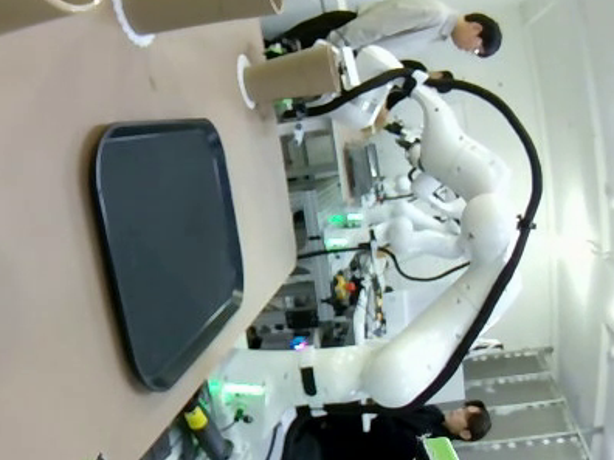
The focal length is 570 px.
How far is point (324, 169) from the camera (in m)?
2.767
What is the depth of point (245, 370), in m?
1.081
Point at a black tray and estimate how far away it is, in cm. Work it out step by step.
Location: (166, 222)
Edge pixels: (150, 123), (191, 363)
Size in the image = √((191 − 150)² + (363 − 123)²) = 243 px
Physical size ≈ 26.3 cm
Depth = focal length × physical size / size in the image = 570 × 26.3 / 243 = 61.7 cm
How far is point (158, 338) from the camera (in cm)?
57.1
